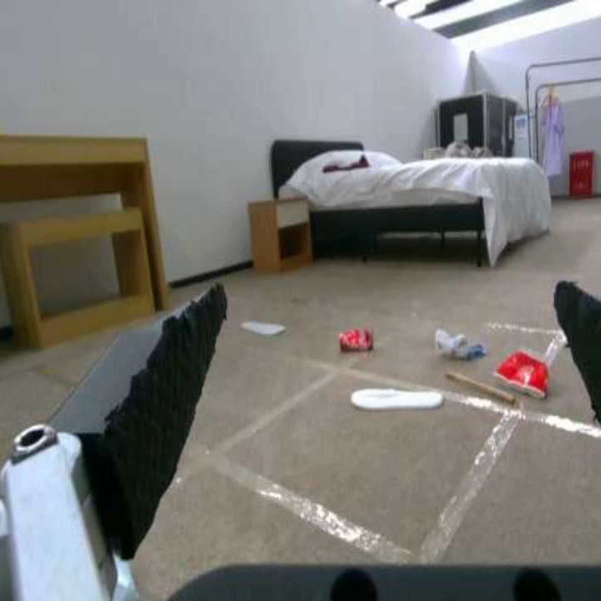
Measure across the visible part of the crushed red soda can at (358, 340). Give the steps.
Physical size ~ 13.4 cm
Endpoints: (339, 340), (372, 340)
Size in pixels = 372 - 339 = 33 px
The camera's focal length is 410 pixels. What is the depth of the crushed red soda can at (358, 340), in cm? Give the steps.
Depth = focal length * physical size / size in pixels = 410 * 13.4 / 33 = 166.5 cm
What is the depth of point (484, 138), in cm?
591.2
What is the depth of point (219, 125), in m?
3.34
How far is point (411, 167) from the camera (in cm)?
300.5
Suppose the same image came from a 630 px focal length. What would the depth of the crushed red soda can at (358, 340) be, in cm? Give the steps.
Depth = focal length * physical size / size in pixels = 630 * 13.4 / 33 = 255.8 cm
